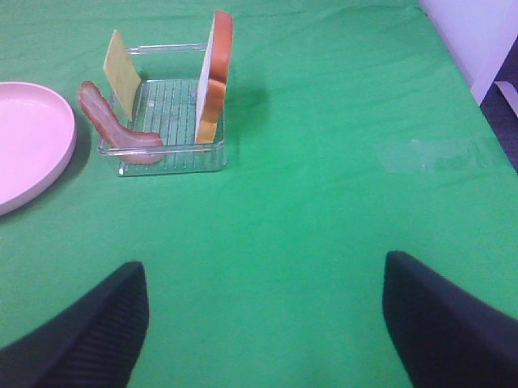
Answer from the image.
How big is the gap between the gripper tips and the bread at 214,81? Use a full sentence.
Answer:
From the end effector fingertips to the bread at 214,81 it is 0.318 m.
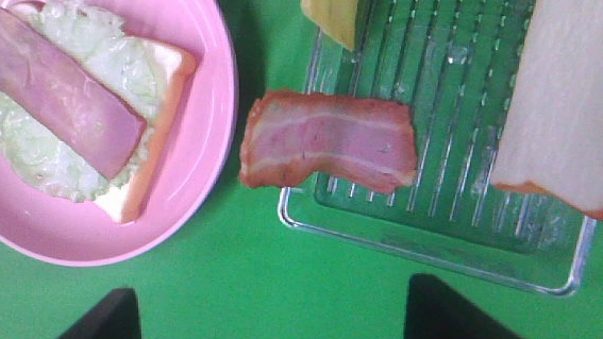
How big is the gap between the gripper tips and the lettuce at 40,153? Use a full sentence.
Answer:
From the end effector fingertips to the lettuce at 40,153 it is 0.245 m.
